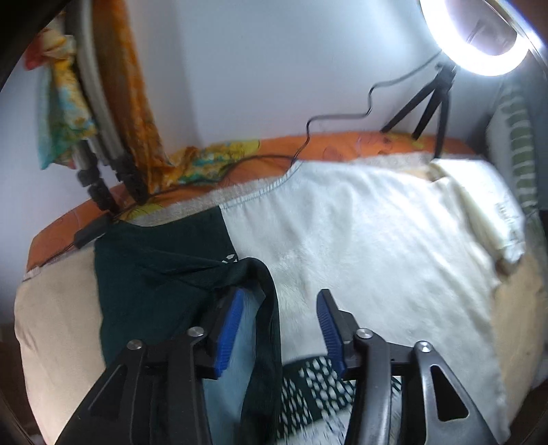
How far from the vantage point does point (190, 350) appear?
63 mm

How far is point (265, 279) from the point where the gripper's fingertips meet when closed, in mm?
51

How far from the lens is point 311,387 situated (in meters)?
0.14

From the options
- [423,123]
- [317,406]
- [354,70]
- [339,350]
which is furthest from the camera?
[423,123]

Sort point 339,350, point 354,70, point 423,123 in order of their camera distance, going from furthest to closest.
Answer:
point 423,123
point 354,70
point 339,350

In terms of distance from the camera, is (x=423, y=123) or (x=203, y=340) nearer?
(x=203, y=340)

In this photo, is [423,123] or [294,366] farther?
[423,123]

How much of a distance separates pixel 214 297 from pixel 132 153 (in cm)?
14.9

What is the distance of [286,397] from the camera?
0.431 feet

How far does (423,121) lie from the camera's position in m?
0.25

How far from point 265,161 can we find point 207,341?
0.764 feet

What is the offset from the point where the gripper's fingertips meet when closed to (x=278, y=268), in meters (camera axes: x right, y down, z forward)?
(0.002, -0.005, 0.057)

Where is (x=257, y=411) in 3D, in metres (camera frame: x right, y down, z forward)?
(-0.016, 0.146, 0.127)

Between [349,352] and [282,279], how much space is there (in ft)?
0.39

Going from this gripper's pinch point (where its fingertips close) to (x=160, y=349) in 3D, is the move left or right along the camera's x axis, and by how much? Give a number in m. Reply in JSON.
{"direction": "left", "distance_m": 0.047}

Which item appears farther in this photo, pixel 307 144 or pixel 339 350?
pixel 307 144

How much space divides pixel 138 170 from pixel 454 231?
38.6cm

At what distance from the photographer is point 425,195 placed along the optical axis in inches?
9.55

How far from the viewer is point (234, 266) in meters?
0.18

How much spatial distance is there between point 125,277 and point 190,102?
0.605ft

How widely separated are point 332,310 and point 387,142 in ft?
1.08

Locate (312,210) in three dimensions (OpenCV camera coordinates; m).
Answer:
(0.039, -0.027, 0.220)

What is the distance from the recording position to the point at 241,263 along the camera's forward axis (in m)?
0.18

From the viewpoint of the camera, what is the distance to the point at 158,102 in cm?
14.4

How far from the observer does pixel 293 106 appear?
0.20m

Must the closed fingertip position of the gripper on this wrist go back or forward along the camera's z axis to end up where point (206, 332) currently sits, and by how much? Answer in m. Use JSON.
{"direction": "back", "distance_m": 0.056}

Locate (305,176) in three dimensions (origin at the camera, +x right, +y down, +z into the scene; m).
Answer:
(0.036, -0.073, 0.245)
